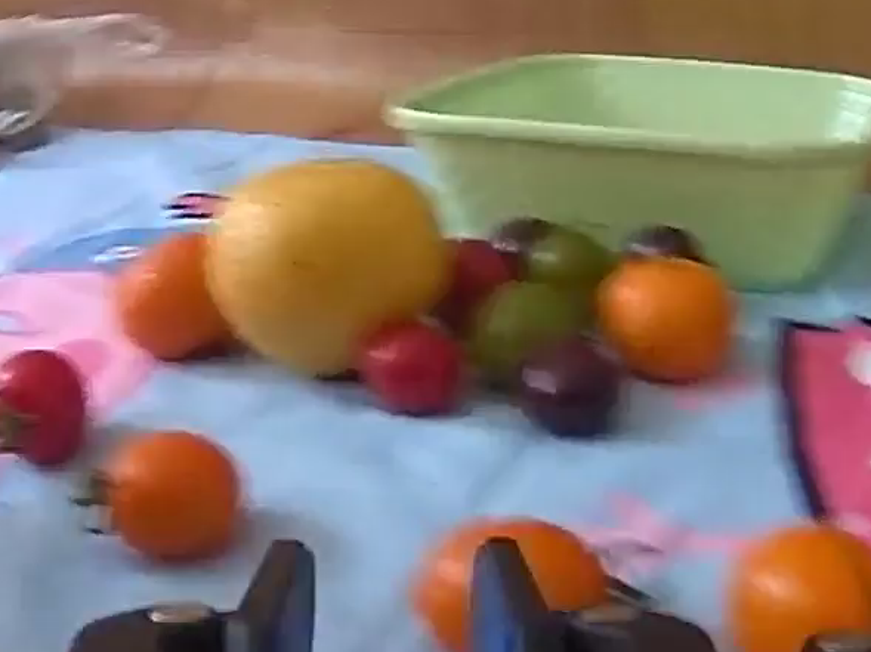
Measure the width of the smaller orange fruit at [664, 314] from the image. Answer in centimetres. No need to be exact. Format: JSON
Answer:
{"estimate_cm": 4}
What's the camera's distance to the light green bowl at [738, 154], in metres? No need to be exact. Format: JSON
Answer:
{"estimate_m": 0.32}
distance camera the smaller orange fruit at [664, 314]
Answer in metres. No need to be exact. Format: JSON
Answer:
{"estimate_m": 0.29}
